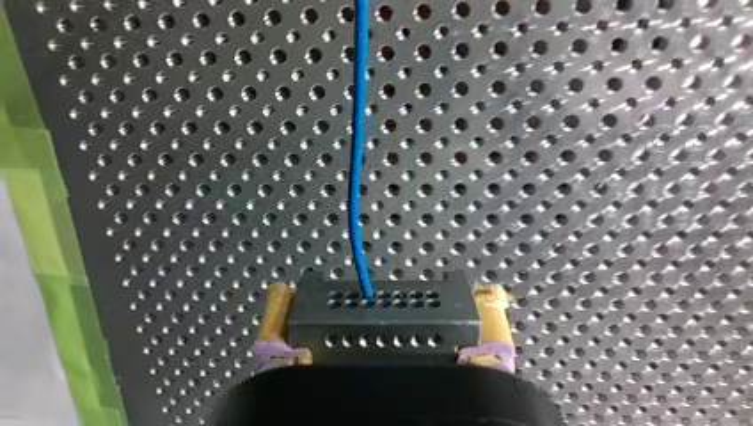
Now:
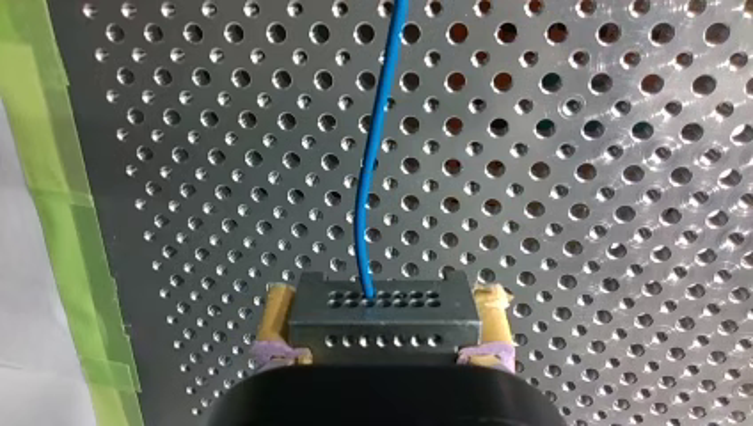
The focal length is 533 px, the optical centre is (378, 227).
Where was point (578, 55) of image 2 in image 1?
[442, 171]
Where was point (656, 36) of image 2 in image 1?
[493, 158]
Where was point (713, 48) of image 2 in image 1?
[529, 166]
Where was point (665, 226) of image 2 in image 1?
[518, 283]
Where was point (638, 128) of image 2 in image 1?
[490, 217]
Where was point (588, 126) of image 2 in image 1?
[457, 217]
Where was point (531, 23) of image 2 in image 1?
[408, 153]
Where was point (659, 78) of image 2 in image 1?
[499, 185]
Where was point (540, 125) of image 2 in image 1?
[424, 216]
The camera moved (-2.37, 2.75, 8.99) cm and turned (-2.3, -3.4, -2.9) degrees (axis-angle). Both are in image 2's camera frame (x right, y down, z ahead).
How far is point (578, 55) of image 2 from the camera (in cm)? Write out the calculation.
Same point in image 1: (442, 171)
Lens distortion: small
With the camera's turn undone = (442, 171) rotated by (2.3, 3.4, 2.9) degrees = (478, 153)
Parallax in x = 478 − 578 = -100 px
Pixels from centre = 478 − 378 = 100 px
Depth = (focal length × move right − pixels from centre × move ahead) / parallax = (533 × (-2.37) − 100 × 8.99) / (-100) = (-1263.21 − 899) / (-100) = -2162.21 / (-100) = 21.6 cm
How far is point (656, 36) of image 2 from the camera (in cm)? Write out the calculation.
Same point in image 1: (493, 158)
Lens distortion: small
With the camera's turn undone = (493, 158) rotated by (2.3, 3.4, 2.9) degrees = (531, 142)
Parallax in x = 531 − 656 = -125 px
Pixels from centre = 531 − 378 = 153 px
Depth = (focal length × move right − pixels from centre × move ahead) / parallax = (533 × (-2.37) − 153 × 8.99) / (-125) = (-1263.21 − 1375.47) / (-125) = -2638.68 / (-125) = 21.1 cm
